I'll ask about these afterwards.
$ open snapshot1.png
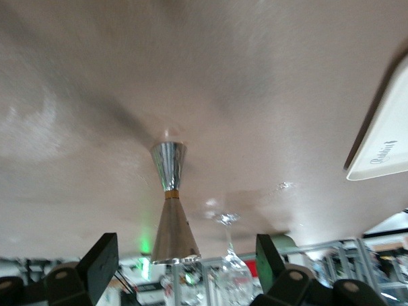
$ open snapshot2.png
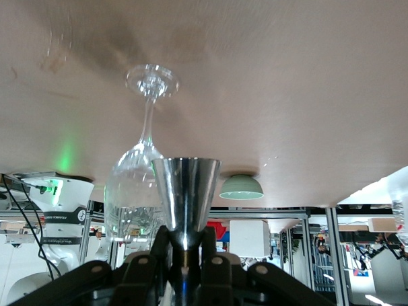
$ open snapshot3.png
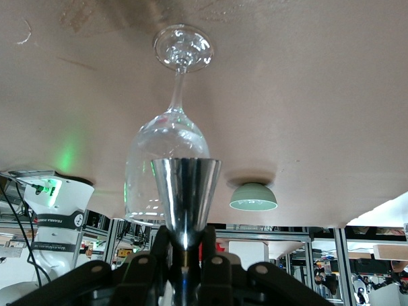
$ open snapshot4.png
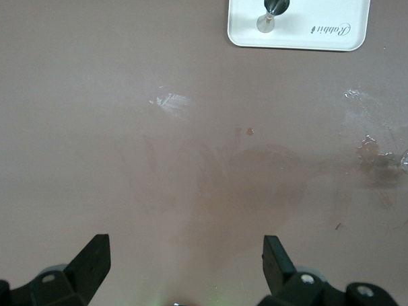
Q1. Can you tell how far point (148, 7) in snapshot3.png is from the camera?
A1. Its depth is about 0.254 metres.

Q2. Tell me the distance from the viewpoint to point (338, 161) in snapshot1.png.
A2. Estimated at 0.378 metres.

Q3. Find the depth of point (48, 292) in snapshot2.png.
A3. That's 0.096 metres.

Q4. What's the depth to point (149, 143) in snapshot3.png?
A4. 0.231 metres, roughly.

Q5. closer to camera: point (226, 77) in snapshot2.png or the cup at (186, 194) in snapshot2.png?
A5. The cup at (186, 194) in snapshot2.png, by the look of it.

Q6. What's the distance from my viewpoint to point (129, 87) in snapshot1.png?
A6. Looks like 0.191 metres.

